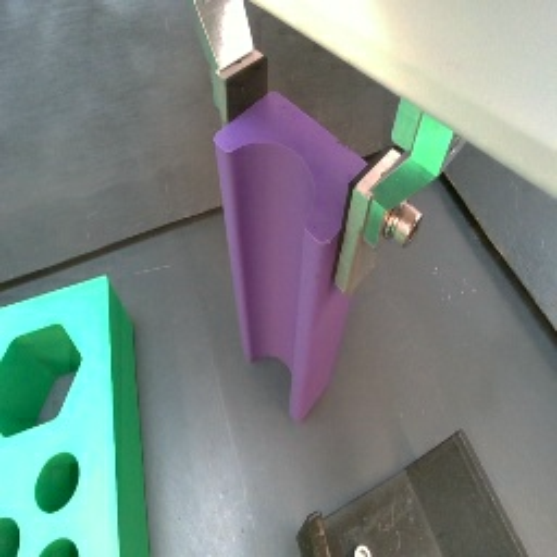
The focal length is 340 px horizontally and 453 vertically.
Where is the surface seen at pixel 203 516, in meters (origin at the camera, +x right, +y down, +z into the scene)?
(-0.043, 0.111, 0.212)

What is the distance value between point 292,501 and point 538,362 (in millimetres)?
202

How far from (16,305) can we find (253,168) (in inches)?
7.01

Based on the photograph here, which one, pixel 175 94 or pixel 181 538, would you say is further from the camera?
pixel 175 94

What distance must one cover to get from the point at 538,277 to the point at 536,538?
143mm

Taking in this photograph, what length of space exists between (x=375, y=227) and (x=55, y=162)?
26.8cm

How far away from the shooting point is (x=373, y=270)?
0.291 m

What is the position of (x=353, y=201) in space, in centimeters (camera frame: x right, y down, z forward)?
(2.6, -1.9, 11.1)

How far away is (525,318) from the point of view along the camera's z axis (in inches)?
10.68

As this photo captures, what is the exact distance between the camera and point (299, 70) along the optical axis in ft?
1.006

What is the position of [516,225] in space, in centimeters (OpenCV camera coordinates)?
(20.4, -3.5, 28.2)

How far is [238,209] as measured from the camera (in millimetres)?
161

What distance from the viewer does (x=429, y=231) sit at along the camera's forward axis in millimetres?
309

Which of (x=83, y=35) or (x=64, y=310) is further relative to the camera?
(x=83, y=35)

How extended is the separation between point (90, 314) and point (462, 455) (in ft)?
0.769

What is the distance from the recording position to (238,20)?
0.444 feet

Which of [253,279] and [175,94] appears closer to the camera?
[253,279]

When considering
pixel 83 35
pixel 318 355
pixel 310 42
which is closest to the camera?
pixel 318 355

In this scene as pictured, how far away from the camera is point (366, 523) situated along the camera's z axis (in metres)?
0.205

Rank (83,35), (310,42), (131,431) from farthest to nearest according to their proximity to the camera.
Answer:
(310,42)
(83,35)
(131,431)

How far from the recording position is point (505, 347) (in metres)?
0.261

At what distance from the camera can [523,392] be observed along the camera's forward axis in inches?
9.69

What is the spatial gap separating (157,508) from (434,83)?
0.746ft
